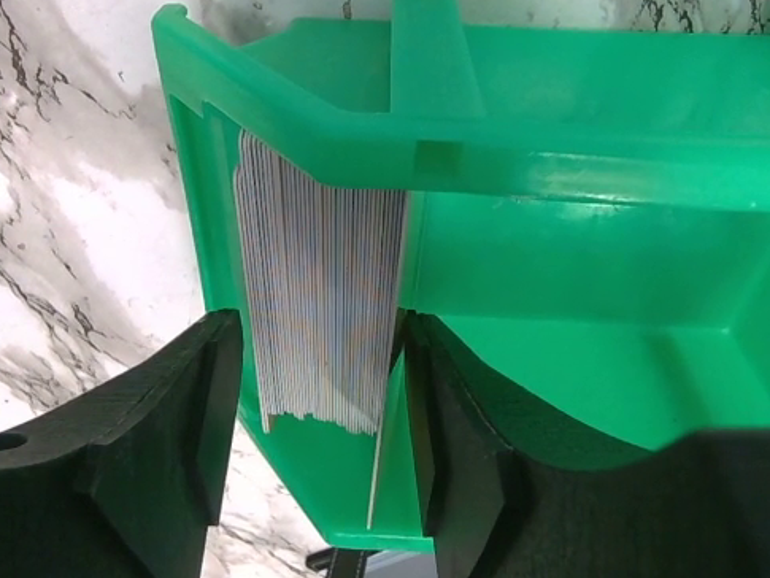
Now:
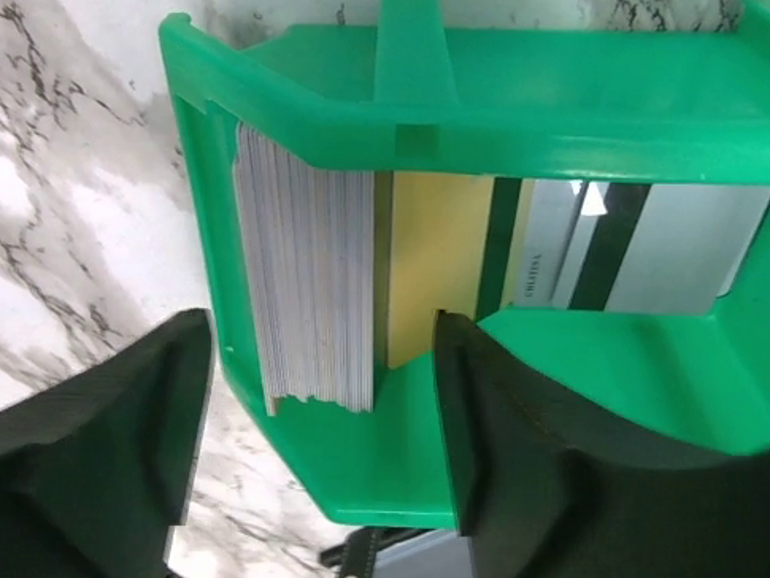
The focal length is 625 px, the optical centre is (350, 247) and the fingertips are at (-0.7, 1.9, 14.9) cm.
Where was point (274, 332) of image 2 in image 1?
[273, 347]
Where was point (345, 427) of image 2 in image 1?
[343, 448]
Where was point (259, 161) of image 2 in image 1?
[262, 172]
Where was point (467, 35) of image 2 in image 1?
[483, 34]
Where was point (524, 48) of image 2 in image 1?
[545, 50]
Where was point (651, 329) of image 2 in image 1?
[663, 341]
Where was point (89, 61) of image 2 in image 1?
[75, 48]
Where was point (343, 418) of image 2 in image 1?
[342, 439]
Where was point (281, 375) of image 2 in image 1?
[279, 392]
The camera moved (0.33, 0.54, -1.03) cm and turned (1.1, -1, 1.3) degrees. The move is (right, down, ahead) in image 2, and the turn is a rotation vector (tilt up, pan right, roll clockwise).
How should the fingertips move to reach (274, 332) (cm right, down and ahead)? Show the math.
In image 1: (273, 347)
Lens distortion: small
Corrected for the turn = (273, 347) rotated by (-1.1, 1, -1.3) degrees = (286, 361)
Shift in y = 361 - 332 = 29 px
Pixels from centre = 361 - 247 = 114 px
Depth = (focal length * move down - pixels from centre * move ahead) / shift = (625 * 0.54 - 114 * (-1.03)) / 29 = (337.5 - (-117.42)) / 29 = 454.92 / 29 = 15.7 cm
Right of the camera = (x - centre x) * depth / focal length = (274 - 350) * 15.7 / 625 = -1.9 cm
Down from the camera = (y - centre y) * depth / focal length = (332 - 247) * 15.7 / 625 = 2.1 cm
Offset = (right, down, depth) - fingertips = (-1.9, 2.1, 15.7) - (-0.7, 1.9, 14.9) = (-1.2, 0.2, 0.8) cm
Would the fingertips close on that exact spot? yes
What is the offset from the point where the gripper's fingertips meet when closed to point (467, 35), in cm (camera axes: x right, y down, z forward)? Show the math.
In image 1: (483, 34)
Lens distortion: small
Corrected for the turn = (483, 34) rotated by (-1.1, 1, -1.3) degrees = (489, 43)
Shift in x = 489 - 467 = 22 px
Pixels from centre = 489 - 350 = 139 px
Depth = (focal length * move right - pixels from centre * move ahead) / shift = (625 * 0.33 - 139 * (-1.03)) / 22 = (206.25 - (-143.17)) / 22 = 349.42 / 22 = 15.9 cm
Right of the camera = (x - centre x) * depth / focal length = (467 - 350) * 15.9 / 625 = 3.0 cm
Down from the camera = (y - centre y) * depth / focal length = (35 - 247) * 15.9 / 625 = -5.4 cm
Offset = (right, down, depth) - fingertips = (3.0, -5.4, 15.9) - (-0.7, 1.9, 14.9) = (3.7, -7.3, 1.0) cm
Would the fingertips close on that exact spot? no
